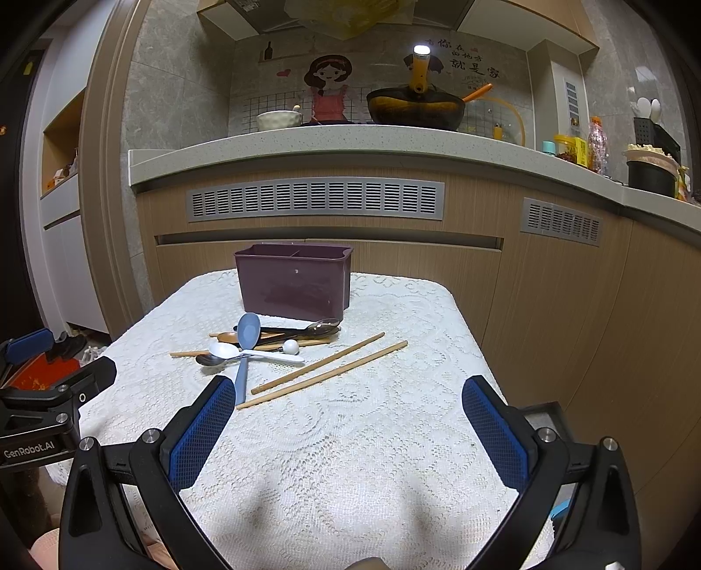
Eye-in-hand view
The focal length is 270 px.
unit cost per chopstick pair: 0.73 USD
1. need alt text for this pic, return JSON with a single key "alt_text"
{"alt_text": "Wide-angle view past black gripper fingers of a table in a kitchen, with utensils lying on a white cloth and a wok on the counter behind."}
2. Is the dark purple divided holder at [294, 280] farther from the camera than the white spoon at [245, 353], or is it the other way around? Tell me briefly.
It's the dark purple divided holder.
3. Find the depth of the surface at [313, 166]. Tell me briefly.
About 0.50 m.
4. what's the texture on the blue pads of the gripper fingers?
The blue pads have a fine grid of small raised bumps or dots.
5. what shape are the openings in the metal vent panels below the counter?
They're narrow horizontal slots arranged in rows.
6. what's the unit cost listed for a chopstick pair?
The listed unit cost is 0.73 USD per pair.
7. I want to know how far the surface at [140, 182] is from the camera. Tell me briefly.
Somewhere near 0.52 m.
